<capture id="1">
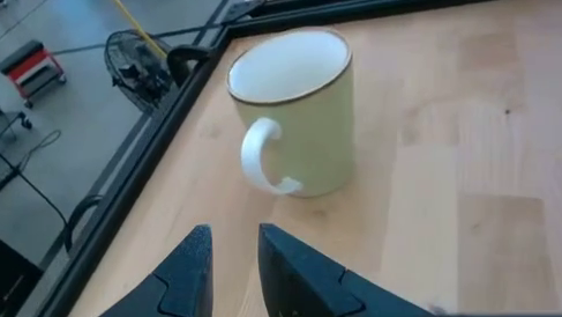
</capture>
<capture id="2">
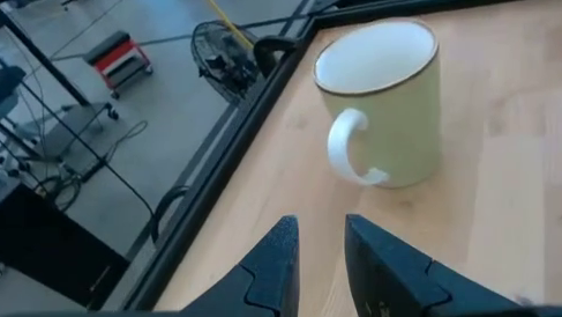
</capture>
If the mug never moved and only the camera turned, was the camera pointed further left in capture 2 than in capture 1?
Yes.
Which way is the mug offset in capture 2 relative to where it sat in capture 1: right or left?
Right.
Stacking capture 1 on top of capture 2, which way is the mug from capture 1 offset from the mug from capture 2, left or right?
Left.
